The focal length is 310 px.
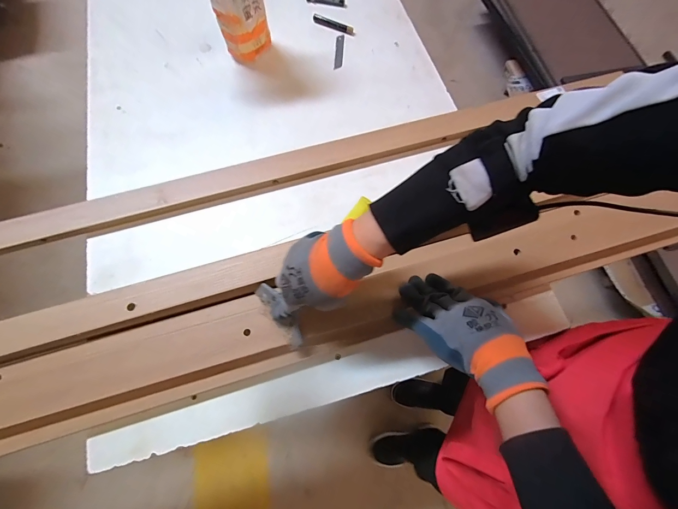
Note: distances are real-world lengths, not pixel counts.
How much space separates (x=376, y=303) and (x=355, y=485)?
39.53 inches

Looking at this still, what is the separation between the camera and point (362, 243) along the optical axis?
30.6 cm

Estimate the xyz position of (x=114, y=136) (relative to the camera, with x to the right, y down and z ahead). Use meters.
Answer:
(-0.430, -0.225, 0.584)

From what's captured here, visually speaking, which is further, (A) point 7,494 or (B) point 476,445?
(A) point 7,494

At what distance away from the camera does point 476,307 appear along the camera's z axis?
1.185 ft

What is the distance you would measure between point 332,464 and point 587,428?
102.1cm

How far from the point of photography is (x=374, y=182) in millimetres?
539

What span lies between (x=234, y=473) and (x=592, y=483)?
41.94 inches

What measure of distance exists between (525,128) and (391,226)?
13.9cm

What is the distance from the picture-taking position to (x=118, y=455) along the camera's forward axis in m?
0.398

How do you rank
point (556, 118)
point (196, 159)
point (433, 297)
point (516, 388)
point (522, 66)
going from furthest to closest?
point (522, 66), point (196, 159), point (433, 297), point (516, 388), point (556, 118)

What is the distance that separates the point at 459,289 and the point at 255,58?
595 mm

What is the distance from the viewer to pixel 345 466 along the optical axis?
1.112 metres

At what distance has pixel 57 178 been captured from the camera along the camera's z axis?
58.12 inches

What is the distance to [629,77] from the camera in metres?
0.209

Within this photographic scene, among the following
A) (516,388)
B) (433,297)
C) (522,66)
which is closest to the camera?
(516,388)

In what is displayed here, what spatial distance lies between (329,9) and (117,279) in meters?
0.718

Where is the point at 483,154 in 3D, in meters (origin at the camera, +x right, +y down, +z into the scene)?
(0.128, -0.088, 0.269)

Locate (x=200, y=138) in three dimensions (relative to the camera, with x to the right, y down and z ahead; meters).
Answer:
(-0.271, -0.226, 0.595)

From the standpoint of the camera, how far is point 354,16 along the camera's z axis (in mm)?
698

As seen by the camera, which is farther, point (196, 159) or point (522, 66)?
point (522, 66)

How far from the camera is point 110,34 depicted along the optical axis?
67.6cm

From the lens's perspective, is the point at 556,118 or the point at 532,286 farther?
the point at 532,286
